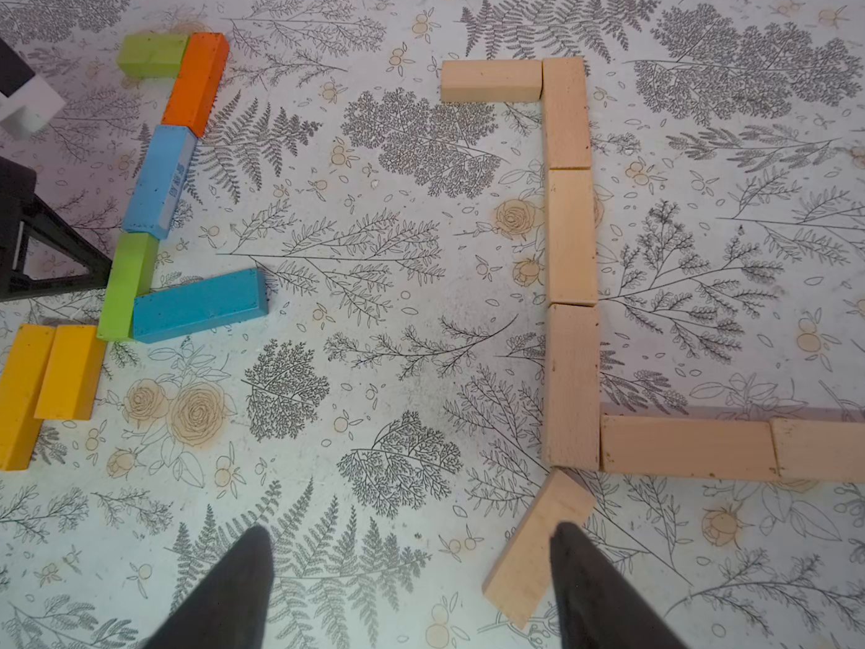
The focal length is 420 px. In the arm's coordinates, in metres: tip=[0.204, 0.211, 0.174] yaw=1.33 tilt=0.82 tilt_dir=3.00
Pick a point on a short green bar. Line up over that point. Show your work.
Short green bar: pixel (152, 53)
Going straight down, the gripper lands at: (440, 507)
Offset right in the image ≈ -0.238 m
Offset up in the image ≈ 0.334 m
Image right, in the arm's axes = (cos(yaw), sin(yaw)) = (cos(1.33), sin(1.33)) = (0.238, 0.971)
Image up, in the arm's axes = (-sin(yaw), cos(yaw)) = (-0.971, 0.238)
Move = offset right × image right + offset up × image up = -0.238 × (0.238, 0.971) + 0.334 × (-0.971, 0.238) = (-0.381, -0.152) m
Goal = tip + move = (0.204, 0.211) + (-0.381, -0.152) = (-0.177, 0.059) m
Distance to move = √((-0.381)² + (-0.152)²) = 0.410 m
Lined up to begin with (within 0.02 m)? 0.410 ≥ 0.02, so no
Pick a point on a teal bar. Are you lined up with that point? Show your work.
Teal bar: pixel (200, 304)
Going straight down, the gripper lands at: (440, 507)
Offset right in the image ≈ -0.161 m
Offset up in the image ≈ 0.119 m
Image right, in the arm's axes = (cos(yaw), sin(yaw)) = (cos(1.33), sin(1.33)) = (0.238, 0.971)
Image up, in the arm's axes = (-sin(yaw), cos(yaw)) = (-0.971, 0.238)
Move = offset right × image right + offset up × image up = -0.161 × (0.238, 0.971) + 0.119 × (-0.971, 0.238) = (-0.154, -0.128) m
Goal = tip + move = (0.204, 0.211) + (-0.154, -0.128) = (0.050, 0.083) m
Distance to move = √((-0.154)² + (-0.128)²) = 0.200 m
Lined up (within 0.02 m)? 0.200 ≥ 0.02, so no
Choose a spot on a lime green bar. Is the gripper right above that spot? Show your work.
Lime green bar: pixel (130, 284)
Going straight down, the gripper lands at: (440, 507)
Offset right in the image ≈ -0.217 m
Offset up in the image ≈ 0.135 m
Image right, in the arm's axes = (cos(yaw), sin(yaw)) = (cos(1.33), sin(1.33)) = (0.238, 0.971)
Image up, in the arm's axes = (-sin(yaw), cos(yaw)) = (-0.971, 0.238)
Move = offset right × image right + offset up × image up = -0.217 × (0.238, 0.971) + 0.135 × (-0.971, 0.238) = (-0.183, -0.179) m
Goal = tip + move = (0.204, 0.211) + (-0.183, -0.179) = (0.021, 0.032) m
Distance to move = √((-0.183)² + (-0.179)²) = 0.256 m
Lined up (within 0.02 m)? 0.256 ≥ 0.02, so no
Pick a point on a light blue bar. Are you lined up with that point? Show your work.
Light blue bar: pixel (161, 183)
Going straight down, the gripper lands at: (440, 507)
Offset right in the image ≈ -0.206 m
Offset up in the image ≈ 0.211 m
Image right, in the arm's axes = (cos(yaw), sin(yaw)) = (cos(1.33), sin(1.33)) = (0.238, 0.971)
Image up, in the arm's axes = (-sin(yaw), cos(yaw)) = (-0.971, 0.238)
Move = offset right × image right + offset up × image up = -0.206 × (0.238, 0.971) + 0.211 × (-0.971, 0.238) = (-0.254, -0.150) m
Goal = tip + move = (0.204, 0.211) + (-0.254, -0.150) = (-0.050, 0.061) m
Distance to move = √((-0.254)² + (-0.150)²) = 0.295 m
Lined up (within 0.02 m)? 0.295 ≥ 0.02, so no
